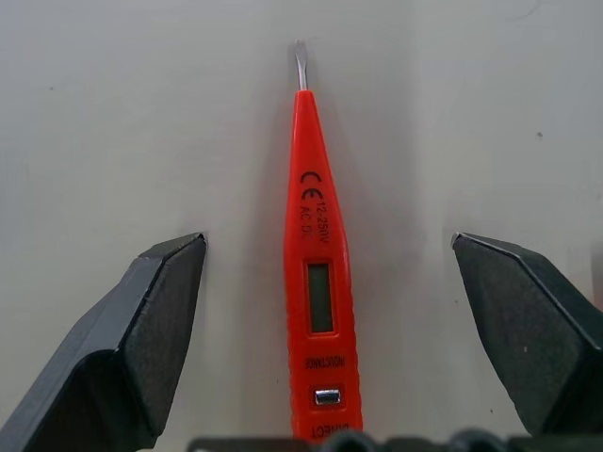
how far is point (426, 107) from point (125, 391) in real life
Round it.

around 4 in

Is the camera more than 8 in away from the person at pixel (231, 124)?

There isn't a person in this view.

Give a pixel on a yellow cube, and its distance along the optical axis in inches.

I don't see a yellow cube.

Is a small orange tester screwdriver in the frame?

yes

